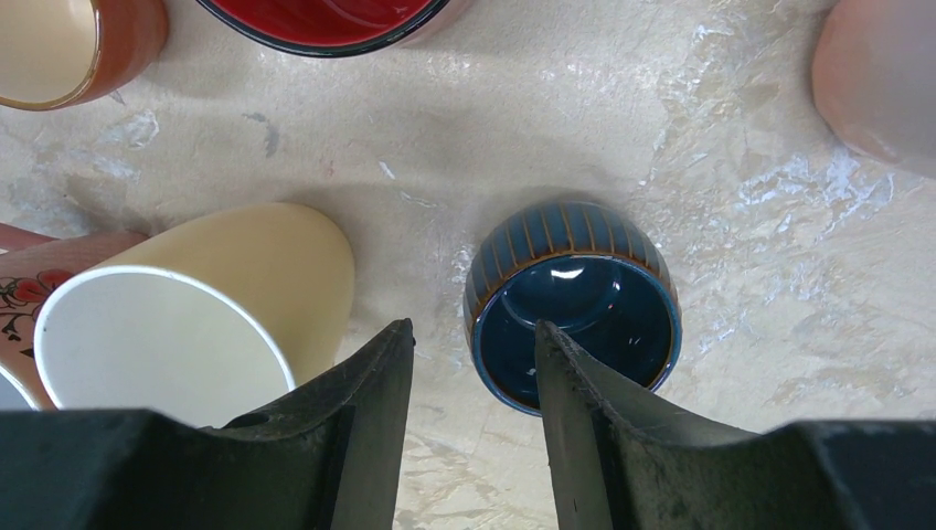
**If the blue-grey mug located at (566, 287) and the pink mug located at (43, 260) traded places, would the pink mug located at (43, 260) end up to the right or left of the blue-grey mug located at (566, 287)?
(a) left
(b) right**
b

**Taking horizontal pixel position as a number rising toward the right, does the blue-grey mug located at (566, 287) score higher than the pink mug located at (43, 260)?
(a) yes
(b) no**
a

